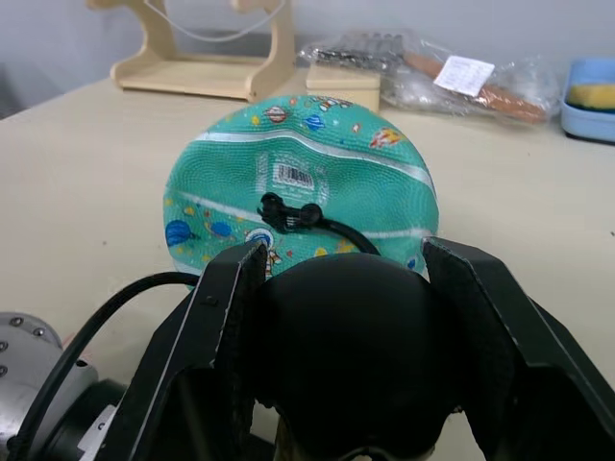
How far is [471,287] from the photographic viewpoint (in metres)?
0.070

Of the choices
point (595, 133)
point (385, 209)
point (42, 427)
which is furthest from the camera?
point (595, 133)

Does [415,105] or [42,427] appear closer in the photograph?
[42,427]

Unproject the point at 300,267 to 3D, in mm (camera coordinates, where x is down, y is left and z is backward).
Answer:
(9, 2, -88)

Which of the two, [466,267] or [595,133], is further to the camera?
[595,133]

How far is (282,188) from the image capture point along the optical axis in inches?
9.52

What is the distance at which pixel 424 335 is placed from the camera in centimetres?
7.0

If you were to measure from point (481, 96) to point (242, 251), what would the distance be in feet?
1.615

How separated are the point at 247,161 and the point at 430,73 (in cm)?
39.0

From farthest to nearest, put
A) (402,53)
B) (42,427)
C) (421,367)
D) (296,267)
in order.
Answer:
(402,53) → (42,427) → (296,267) → (421,367)

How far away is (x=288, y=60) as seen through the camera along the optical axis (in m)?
0.664

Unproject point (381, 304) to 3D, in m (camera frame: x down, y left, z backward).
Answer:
(0.015, -0.014, -0.073)

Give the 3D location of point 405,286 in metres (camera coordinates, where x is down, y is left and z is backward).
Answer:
(0.013, -0.021, -0.079)

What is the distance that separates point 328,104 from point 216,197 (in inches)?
3.85

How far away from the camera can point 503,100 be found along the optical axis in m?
0.468

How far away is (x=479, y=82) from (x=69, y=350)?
0.513 meters

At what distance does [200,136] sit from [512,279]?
0.753 feet

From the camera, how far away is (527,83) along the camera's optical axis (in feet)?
1.596

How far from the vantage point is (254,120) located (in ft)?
0.766

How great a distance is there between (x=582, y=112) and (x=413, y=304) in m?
0.488

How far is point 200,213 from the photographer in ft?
0.836

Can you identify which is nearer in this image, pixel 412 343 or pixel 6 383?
pixel 412 343

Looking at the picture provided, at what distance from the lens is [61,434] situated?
15.6cm
